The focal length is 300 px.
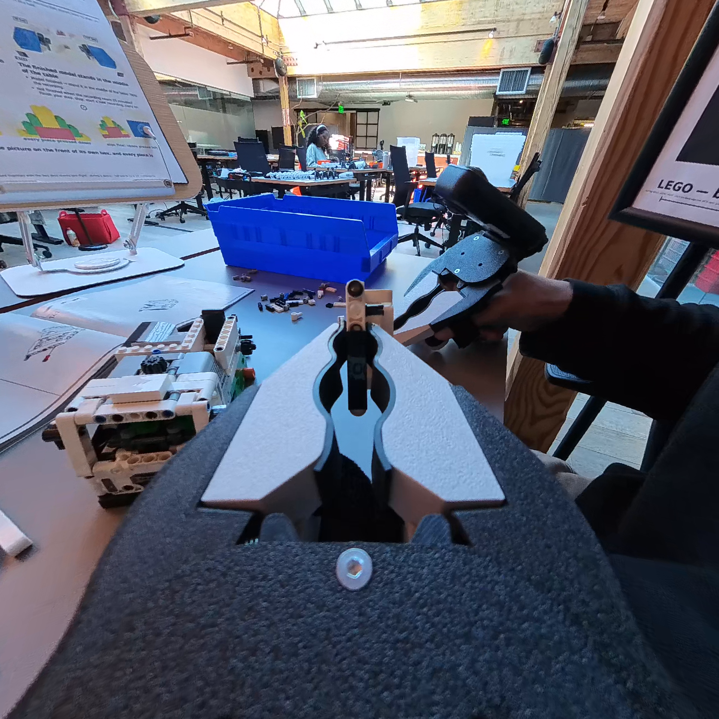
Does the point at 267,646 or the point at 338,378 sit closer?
the point at 267,646

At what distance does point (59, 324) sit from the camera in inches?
12.55

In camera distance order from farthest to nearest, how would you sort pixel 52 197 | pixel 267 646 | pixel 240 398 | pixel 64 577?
pixel 52 197, pixel 64 577, pixel 240 398, pixel 267 646

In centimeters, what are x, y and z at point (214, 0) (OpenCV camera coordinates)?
(-208.3, -516.0, 434.1)

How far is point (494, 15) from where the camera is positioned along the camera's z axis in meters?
4.982

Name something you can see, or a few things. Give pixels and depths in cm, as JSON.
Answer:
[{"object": "tan beam", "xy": [356, 305], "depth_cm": 12.1}, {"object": "wooden post", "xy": [564, 233], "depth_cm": 68.1}, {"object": "blue bin", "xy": [303, 237], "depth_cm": 47.7}, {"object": "stand", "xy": [78, 117], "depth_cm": 40.7}]

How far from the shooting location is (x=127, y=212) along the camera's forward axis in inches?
168.09

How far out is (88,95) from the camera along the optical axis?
41.8 cm

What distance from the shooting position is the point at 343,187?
3699 millimetres

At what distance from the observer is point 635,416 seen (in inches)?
52.93

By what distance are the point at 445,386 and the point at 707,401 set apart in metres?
0.246

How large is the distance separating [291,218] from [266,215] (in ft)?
0.148

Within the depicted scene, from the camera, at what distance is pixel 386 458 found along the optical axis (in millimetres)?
73

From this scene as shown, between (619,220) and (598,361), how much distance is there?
0.350 metres

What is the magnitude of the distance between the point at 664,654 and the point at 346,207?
2.244 ft

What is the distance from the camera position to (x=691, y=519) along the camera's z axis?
19.5 cm

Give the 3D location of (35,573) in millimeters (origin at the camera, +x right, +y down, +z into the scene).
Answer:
(-163, 108, 151)

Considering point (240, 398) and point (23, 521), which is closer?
point (240, 398)
